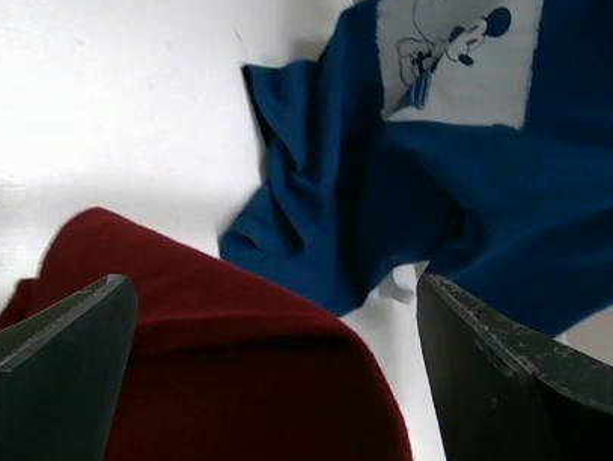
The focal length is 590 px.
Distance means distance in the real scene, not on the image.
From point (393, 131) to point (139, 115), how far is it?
0.246 metres

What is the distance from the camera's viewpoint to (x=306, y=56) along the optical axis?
2.085 feet

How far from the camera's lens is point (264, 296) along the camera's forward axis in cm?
17.1

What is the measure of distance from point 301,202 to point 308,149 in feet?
0.168

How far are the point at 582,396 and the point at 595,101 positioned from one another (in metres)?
0.493

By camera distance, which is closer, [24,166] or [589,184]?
[24,166]

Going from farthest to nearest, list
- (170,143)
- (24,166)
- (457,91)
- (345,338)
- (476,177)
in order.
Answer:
1. (457,91)
2. (476,177)
3. (170,143)
4. (24,166)
5. (345,338)

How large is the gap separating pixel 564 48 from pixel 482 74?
0.234 ft

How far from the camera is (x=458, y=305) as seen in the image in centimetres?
11.7

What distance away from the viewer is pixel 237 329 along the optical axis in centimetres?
16.2

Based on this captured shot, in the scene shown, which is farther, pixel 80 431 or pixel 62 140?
pixel 62 140

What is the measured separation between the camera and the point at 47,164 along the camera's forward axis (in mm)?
352

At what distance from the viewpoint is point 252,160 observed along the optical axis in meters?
0.518

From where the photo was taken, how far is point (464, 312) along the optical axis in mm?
113

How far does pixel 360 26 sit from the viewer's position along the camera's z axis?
592mm

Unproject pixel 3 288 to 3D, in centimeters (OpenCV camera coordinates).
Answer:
(-16.3, 3.1, 31.4)

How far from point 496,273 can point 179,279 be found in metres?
0.399

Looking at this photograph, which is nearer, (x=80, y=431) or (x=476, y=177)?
(x=80, y=431)

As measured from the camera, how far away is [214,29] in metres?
0.516

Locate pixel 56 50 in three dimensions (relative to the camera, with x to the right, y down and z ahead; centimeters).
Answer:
(-16.2, -11.7, 37.4)

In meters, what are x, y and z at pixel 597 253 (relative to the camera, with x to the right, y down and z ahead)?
(0.239, 0.019, 0.486)

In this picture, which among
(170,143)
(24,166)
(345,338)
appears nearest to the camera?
(345,338)

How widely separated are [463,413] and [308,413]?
65 millimetres
